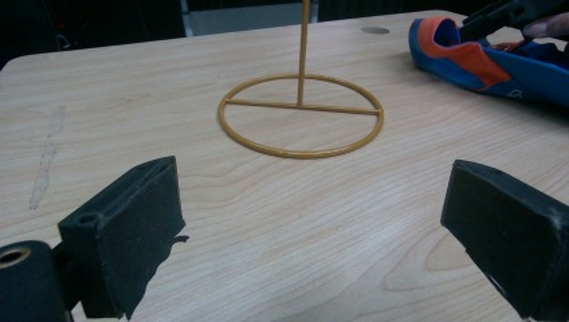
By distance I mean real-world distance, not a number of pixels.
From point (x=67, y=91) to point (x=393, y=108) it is thirty-five centimetres.
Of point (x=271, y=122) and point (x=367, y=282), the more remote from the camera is point (x=271, y=122).
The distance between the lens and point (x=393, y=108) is thirty centimetres.
